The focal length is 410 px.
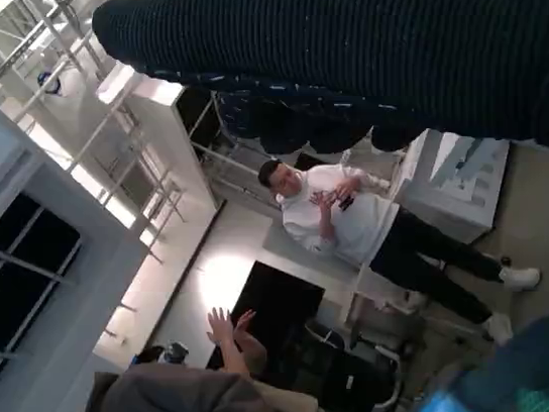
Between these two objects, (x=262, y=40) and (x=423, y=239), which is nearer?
(x=262, y=40)

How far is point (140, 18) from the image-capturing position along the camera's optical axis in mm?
87

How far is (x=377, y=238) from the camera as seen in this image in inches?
71.47

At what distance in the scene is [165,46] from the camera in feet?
0.283

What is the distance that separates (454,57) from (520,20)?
10mm

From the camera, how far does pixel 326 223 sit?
176.8cm

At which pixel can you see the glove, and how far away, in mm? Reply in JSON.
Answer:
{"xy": [386, 31], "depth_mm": 70}

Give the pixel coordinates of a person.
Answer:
(335, 207)

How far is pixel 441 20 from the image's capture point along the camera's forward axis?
66 mm

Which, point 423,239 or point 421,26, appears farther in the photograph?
point 423,239

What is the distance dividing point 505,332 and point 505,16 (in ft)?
6.786

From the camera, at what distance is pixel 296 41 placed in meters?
0.076

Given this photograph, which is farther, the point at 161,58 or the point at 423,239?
the point at 423,239

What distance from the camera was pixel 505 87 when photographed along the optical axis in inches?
2.60

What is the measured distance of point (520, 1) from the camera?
0.061m

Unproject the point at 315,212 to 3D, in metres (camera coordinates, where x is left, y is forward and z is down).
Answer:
(-0.187, 1.845, 0.029)

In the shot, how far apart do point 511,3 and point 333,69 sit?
0.030 meters

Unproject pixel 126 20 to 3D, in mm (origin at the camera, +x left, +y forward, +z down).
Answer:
(32, 88, -41)
